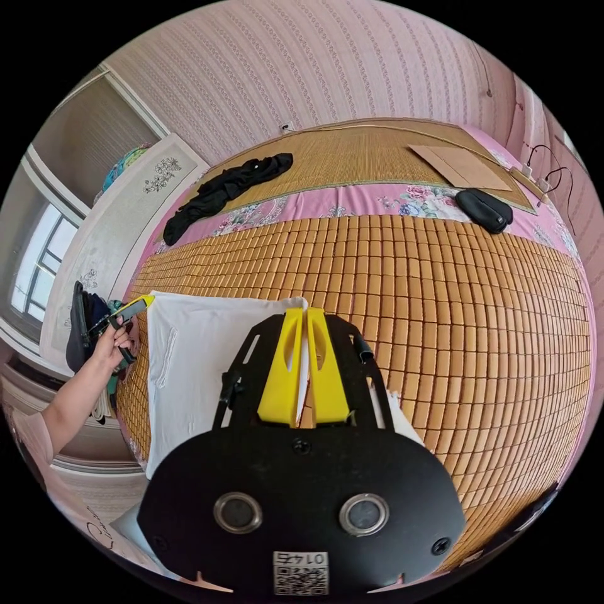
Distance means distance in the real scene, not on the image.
Give an estimate of the distance between the spot at pixel (x=391, y=360) and the spot at pixel (x=411, y=372). A rough figure will do. Tell me briefly.
Around 3 cm, point to point.
how far away is the spot at pixel (x=312, y=268) from the camera in this shot
A rough figure will do. Tell me briefly.
Approximately 33 cm.
Is it the spot at pixel (x=411, y=372) or the spot at pixel (x=153, y=259) that's closer to the camera? Answer in a sentence.
I'd say the spot at pixel (x=411, y=372).
Is it the case that the spot at pixel (x=391, y=360) lies farther from the camera than the spot at pixel (x=310, y=223)? Answer yes or no.
no
